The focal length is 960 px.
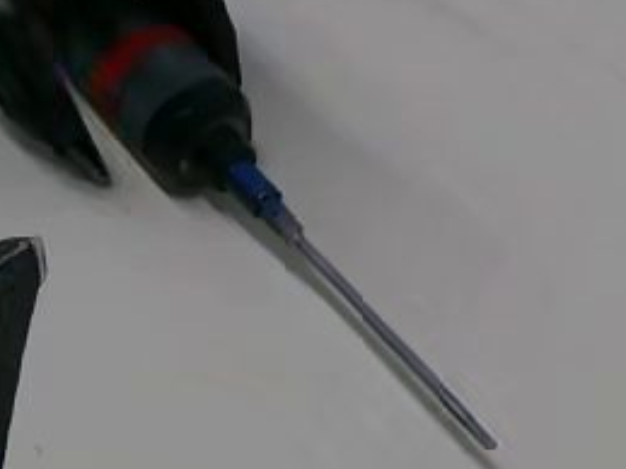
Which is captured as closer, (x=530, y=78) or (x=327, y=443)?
(x=327, y=443)

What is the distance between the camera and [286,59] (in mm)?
303

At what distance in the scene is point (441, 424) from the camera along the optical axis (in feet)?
0.72

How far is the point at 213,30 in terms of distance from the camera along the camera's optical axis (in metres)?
0.27

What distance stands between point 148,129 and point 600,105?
0.474ft

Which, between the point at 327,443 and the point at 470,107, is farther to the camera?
the point at 470,107

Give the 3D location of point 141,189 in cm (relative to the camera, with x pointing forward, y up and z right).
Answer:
(26.1, 1.2, -4.7)

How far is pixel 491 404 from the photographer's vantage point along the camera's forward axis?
8.84 inches

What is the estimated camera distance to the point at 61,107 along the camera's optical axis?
0.25 meters

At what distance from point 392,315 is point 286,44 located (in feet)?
0.36

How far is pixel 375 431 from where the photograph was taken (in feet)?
0.72

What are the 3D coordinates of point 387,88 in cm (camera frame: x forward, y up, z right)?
(29.8, 4.6, 2.3)

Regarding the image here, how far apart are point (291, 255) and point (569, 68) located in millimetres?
123

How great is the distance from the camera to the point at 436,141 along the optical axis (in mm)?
283

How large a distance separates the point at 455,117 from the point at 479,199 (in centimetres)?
3.4

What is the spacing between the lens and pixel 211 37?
0.27 metres

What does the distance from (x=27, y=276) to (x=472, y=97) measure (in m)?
0.22

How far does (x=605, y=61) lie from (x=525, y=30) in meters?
0.03

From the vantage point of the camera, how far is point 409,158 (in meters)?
0.28

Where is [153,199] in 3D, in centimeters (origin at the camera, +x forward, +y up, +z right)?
(25.9, 1.0, -4.4)
